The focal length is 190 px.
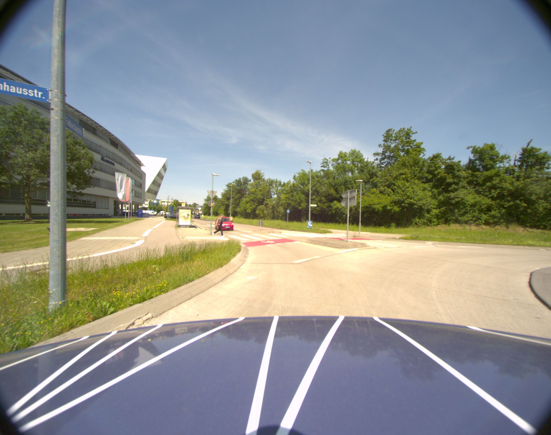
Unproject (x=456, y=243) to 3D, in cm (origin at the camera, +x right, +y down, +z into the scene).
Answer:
(1204, 162, 1294)

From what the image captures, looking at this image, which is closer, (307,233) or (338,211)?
(307,233)

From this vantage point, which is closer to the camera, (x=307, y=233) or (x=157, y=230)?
(x=157, y=230)

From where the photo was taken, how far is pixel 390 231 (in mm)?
22161

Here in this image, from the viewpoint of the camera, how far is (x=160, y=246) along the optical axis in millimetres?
9979

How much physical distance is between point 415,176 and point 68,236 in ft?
116

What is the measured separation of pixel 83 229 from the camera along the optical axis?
51.5ft

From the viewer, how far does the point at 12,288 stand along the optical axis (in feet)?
11.7

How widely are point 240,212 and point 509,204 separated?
2682 inches

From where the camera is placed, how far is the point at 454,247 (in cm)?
1251

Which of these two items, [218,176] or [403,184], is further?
[403,184]

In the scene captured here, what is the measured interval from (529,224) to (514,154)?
26.8ft

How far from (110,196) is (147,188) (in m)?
40.3

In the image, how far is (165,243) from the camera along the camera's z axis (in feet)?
36.1

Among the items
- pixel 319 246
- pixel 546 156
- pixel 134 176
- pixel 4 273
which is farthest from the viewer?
pixel 134 176

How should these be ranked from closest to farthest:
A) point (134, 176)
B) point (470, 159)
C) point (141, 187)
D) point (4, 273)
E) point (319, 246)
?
1. point (4, 273)
2. point (319, 246)
3. point (470, 159)
4. point (134, 176)
5. point (141, 187)

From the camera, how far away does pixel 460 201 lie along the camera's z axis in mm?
21368

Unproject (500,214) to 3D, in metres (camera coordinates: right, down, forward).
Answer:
(23.92, -0.56, 20.69)

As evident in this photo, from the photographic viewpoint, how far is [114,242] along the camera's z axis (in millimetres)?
10505

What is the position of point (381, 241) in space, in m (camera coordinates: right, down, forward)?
(8.39, 1.72, 15.44)

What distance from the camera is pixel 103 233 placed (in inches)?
543

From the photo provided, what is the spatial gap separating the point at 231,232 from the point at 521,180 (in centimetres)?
2994

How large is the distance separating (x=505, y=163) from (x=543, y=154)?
2.54m
